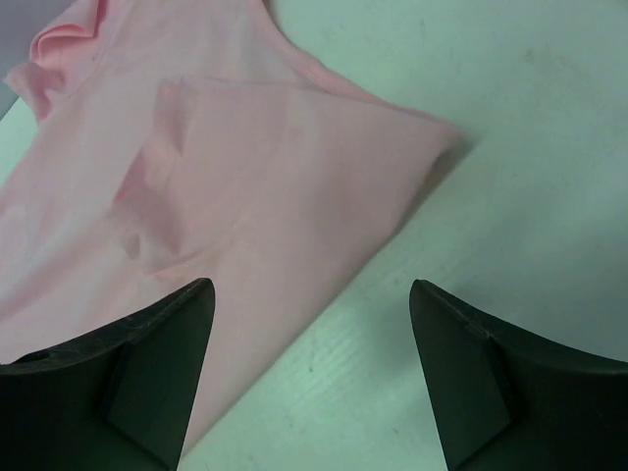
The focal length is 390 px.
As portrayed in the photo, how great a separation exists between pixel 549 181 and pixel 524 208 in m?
0.018

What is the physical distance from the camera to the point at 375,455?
209 mm

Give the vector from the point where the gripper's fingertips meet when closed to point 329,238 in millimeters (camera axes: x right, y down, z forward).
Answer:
(13, -16, 89)

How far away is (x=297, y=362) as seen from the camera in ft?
0.772

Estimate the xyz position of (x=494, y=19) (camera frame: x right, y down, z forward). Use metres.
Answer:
(0.104, -0.123, 0.219)

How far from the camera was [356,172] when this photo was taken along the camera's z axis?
0.784 ft

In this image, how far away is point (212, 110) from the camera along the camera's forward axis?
0.969 ft

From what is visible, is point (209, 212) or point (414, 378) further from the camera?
point (209, 212)

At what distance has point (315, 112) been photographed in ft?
0.845

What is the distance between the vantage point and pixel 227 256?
26.8cm

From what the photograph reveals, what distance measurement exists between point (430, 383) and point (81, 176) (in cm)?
35.1

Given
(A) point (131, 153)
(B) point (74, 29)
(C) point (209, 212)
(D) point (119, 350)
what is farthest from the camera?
(B) point (74, 29)

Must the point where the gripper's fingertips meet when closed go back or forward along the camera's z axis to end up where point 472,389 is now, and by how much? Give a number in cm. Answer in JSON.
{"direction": "back", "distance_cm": 6.0}

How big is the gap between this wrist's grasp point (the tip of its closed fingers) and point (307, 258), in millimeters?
91

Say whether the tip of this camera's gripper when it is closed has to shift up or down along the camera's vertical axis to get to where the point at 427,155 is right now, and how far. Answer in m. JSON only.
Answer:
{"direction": "up", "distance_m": 0.064}

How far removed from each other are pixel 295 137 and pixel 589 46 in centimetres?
17.0

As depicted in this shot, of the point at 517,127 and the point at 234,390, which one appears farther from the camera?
the point at 234,390

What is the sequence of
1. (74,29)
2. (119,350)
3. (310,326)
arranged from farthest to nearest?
(74,29)
(310,326)
(119,350)

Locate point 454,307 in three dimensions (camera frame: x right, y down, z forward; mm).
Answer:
(40, 21, 108)

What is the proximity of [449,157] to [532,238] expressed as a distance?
61 millimetres

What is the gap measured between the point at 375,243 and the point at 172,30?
0.260 metres

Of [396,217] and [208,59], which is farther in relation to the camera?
[208,59]

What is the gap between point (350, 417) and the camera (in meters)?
0.218

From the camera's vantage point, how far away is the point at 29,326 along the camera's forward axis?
1.143 ft

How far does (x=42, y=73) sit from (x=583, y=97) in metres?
0.474

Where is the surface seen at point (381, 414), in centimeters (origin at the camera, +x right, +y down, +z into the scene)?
(3.8, 9.9, 21.1)

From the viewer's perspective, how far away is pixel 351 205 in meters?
0.237
